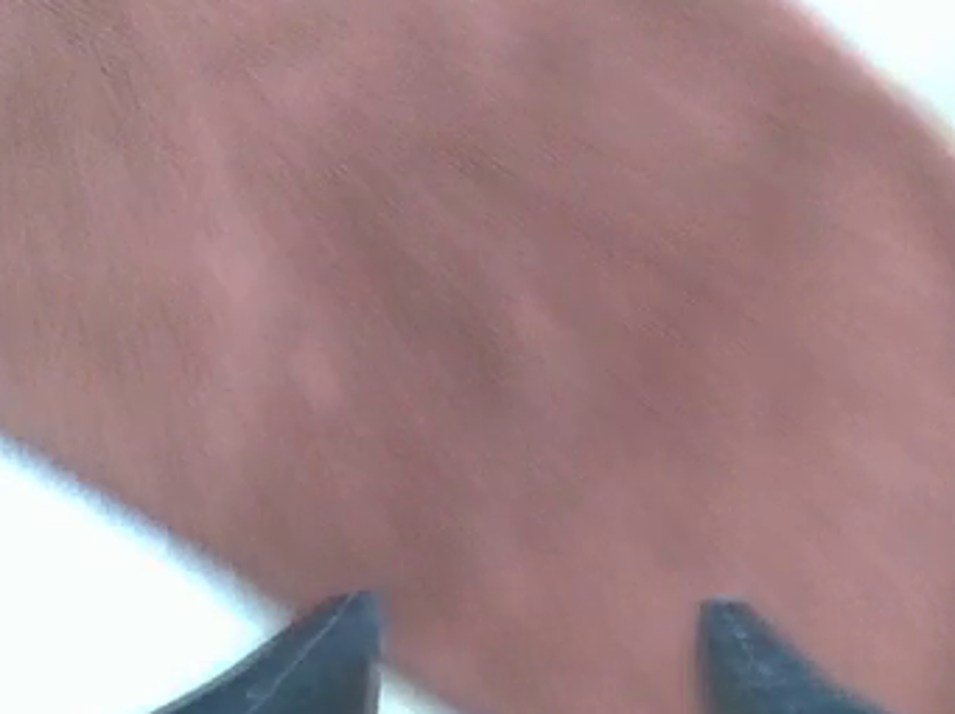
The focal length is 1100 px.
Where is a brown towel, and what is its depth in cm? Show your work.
Pixel: (351, 175)
Edges: (446, 698), (859, 65)
Span in pixels = √((859 − 446)² + (698 − 65)²) = 756 px
Real span ≈ 15.6 cm
Distance from the camera = focal length × real span / span in pixels = 1100 × 15.6 / 756 = 22.7 cm
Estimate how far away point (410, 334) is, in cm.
21.4
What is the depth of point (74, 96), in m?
0.195
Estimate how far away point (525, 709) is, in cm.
22.9
